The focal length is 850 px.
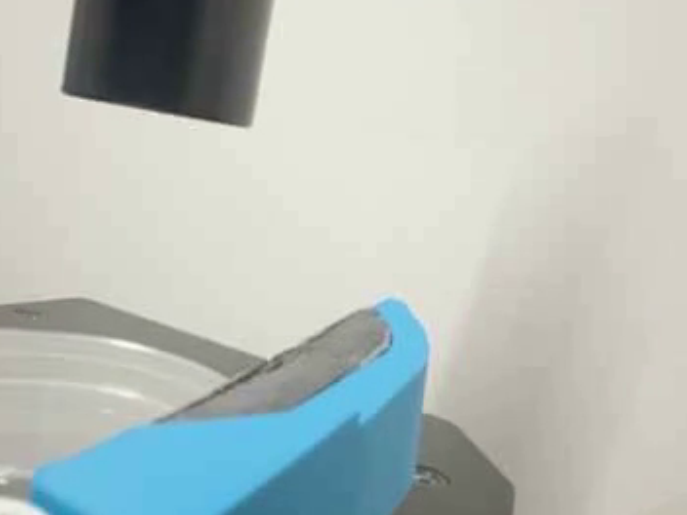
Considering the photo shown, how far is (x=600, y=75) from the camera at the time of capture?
1.260 ft

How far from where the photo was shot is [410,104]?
421 millimetres

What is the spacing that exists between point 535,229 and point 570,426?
9.4cm

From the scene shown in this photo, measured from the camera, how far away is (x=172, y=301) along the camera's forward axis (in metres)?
0.48

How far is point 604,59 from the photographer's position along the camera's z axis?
38.2 cm

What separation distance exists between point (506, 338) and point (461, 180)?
80 mm

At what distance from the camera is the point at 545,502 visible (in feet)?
1.37

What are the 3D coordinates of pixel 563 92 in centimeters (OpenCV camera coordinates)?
(10.0, -7.5, 39.1)

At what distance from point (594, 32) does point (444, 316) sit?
151mm

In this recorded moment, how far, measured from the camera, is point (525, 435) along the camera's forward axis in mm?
419

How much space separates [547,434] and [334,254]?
0.446 ft

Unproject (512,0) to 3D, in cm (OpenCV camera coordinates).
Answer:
(7.8, -11.9, 39.5)

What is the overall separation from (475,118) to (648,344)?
13.0 cm

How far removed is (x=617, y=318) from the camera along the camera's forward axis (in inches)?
15.61

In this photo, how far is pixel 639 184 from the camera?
15.10 inches

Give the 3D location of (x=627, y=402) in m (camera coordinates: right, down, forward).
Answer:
(0.129, 0.066, 0.400)

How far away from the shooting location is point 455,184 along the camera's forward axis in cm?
41.8

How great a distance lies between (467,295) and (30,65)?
30.8 cm
